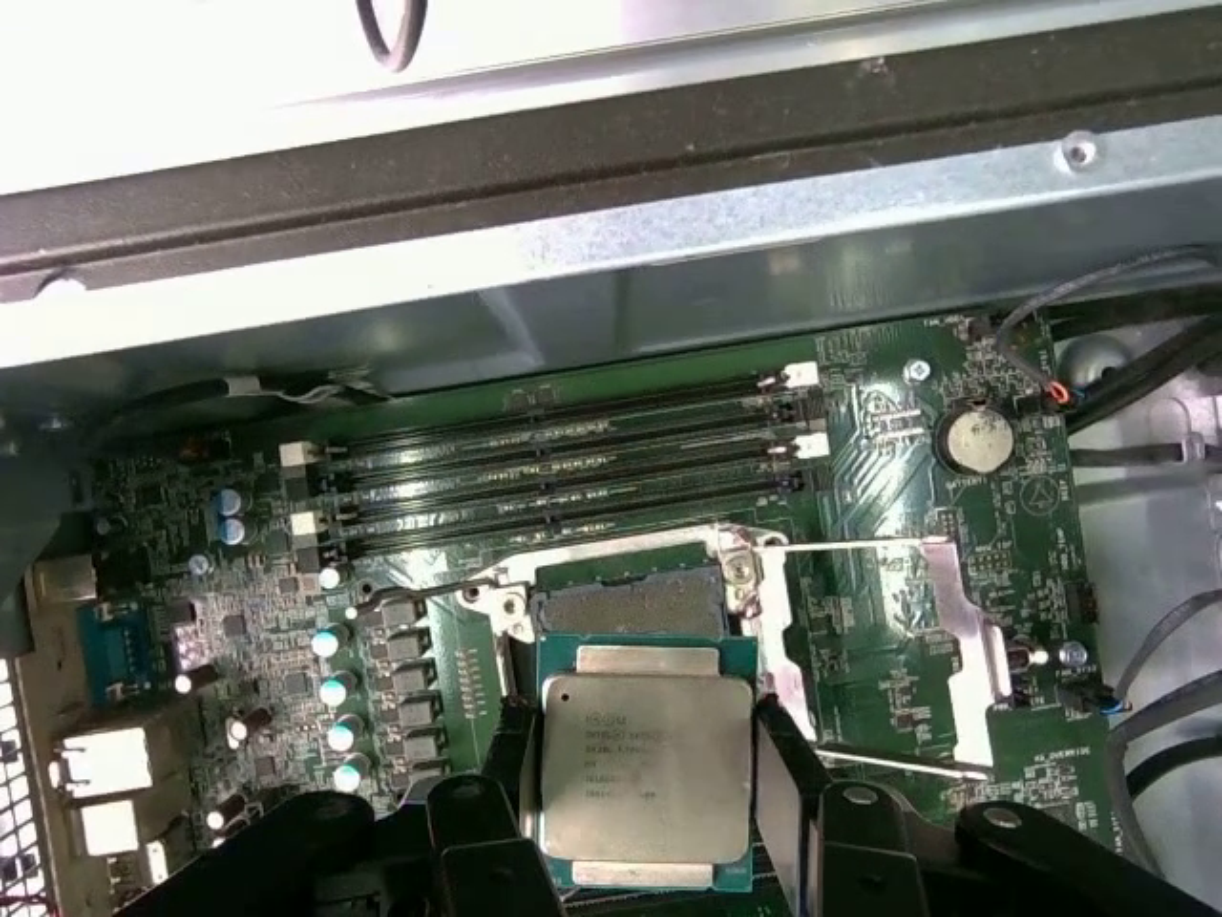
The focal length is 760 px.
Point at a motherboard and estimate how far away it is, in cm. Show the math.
Location: (842, 497)
Endpoints: (97, 589), (1085, 581)
Size in the image = √((1085 − 97)² + (589 − 581)²) = 988 px
True size ≈ 29.5 cm
Distance from the camera = focal length × true size ÷ size in the image = 760 × 29.5 ÷ 988 = 22.7 cm
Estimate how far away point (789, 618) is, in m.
0.22
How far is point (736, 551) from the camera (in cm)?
23.1
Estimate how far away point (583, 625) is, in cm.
23.3
